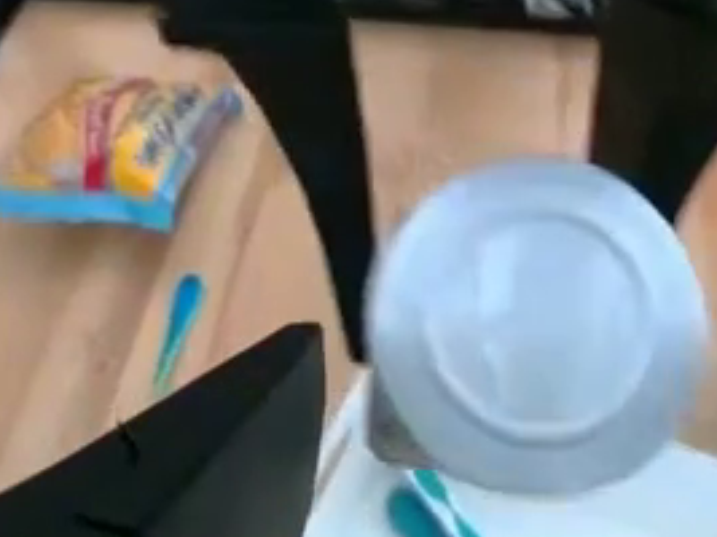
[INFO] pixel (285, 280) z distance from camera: 0.526 metres
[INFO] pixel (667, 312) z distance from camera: 0.115 metres
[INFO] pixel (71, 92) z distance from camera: 0.573 metres
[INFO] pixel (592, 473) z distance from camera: 0.113 metres
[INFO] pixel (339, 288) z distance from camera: 0.168 metres
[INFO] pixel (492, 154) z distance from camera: 0.575 metres
